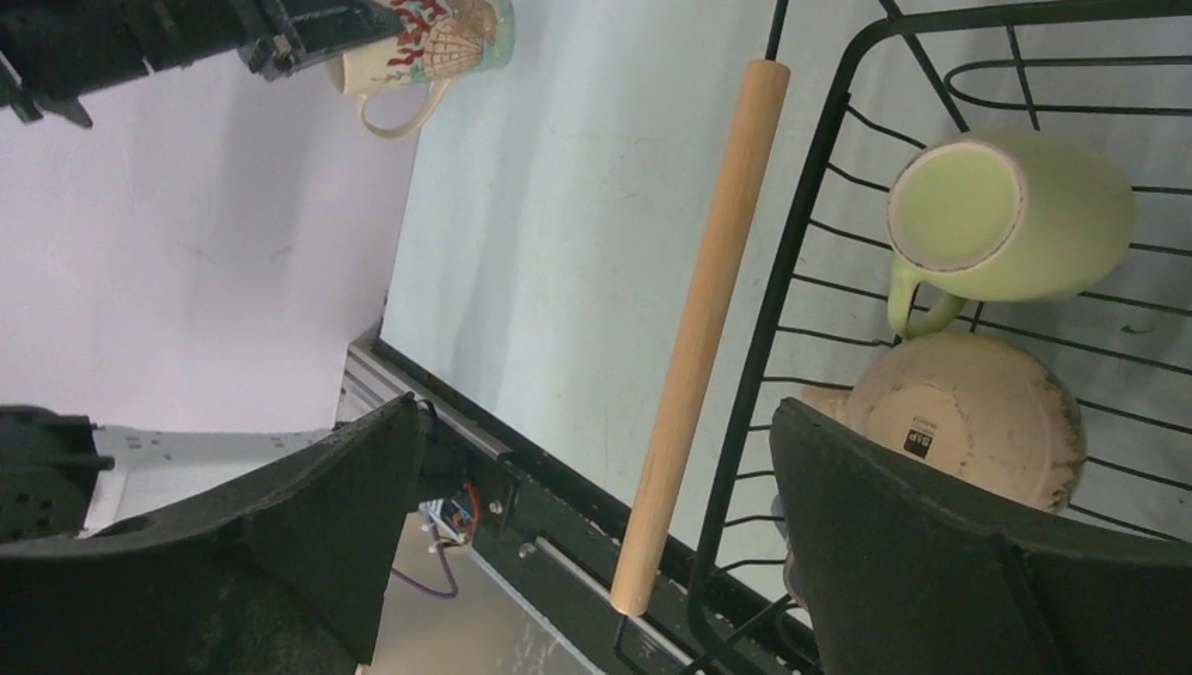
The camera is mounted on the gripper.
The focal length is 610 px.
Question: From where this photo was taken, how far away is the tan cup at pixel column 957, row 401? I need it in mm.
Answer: About 261 mm.

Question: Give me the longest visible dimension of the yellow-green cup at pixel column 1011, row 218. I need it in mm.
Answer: About 114 mm.

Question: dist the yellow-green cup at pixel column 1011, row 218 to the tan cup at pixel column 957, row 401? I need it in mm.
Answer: About 79 mm.

